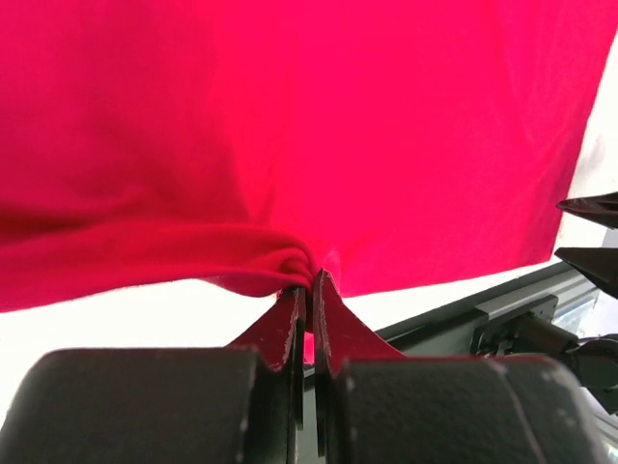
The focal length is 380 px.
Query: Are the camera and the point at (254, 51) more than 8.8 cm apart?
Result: yes
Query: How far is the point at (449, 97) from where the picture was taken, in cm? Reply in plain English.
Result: Somewhere near 28.9 cm.
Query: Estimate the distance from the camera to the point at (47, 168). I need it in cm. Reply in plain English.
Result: 15.6 cm, roughly.
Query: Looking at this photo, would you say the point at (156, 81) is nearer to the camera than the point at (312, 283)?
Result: no
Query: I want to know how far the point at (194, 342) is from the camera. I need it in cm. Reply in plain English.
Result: 22.7 cm.
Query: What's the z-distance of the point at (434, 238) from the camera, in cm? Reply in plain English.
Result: Around 33.6 cm.
